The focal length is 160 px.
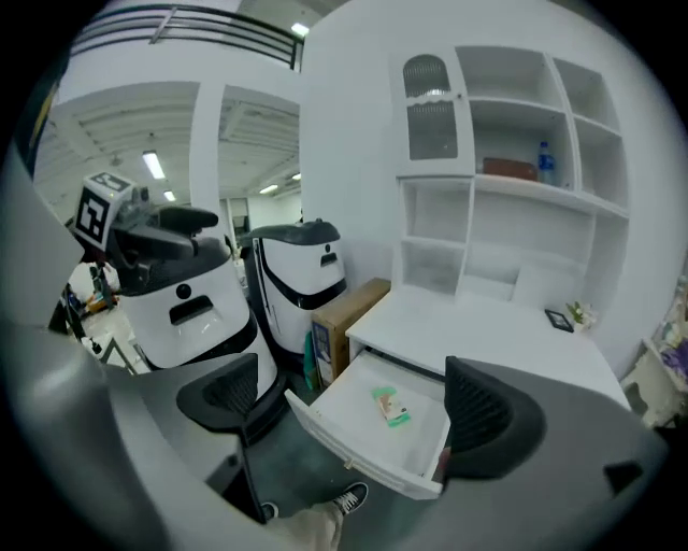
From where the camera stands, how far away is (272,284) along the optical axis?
1.02 meters

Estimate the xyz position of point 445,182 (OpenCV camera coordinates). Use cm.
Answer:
(39.8, -36.7, 53.4)

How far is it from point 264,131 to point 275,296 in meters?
3.09

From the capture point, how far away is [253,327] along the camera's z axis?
0.76 m

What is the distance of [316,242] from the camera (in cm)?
98.8

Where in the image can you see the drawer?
(354,457)

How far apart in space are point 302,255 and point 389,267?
62.3 cm

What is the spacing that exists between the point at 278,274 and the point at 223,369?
1.00 metres

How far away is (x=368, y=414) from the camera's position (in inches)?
15.69

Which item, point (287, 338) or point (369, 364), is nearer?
point (369, 364)

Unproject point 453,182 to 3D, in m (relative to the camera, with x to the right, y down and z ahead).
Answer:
(0.418, -0.360, 0.513)

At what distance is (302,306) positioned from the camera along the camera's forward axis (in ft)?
3.35

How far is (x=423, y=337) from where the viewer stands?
0.48 meters

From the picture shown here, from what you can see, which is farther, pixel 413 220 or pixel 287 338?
pixel 287 338

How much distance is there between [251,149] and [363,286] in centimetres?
400.7

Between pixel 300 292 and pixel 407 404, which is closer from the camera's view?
pixel 407 404

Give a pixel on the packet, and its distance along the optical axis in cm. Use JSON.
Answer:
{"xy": [390, 407], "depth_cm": 42.3}

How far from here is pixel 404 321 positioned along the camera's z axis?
1.858ft

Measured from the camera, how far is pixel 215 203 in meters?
1.11
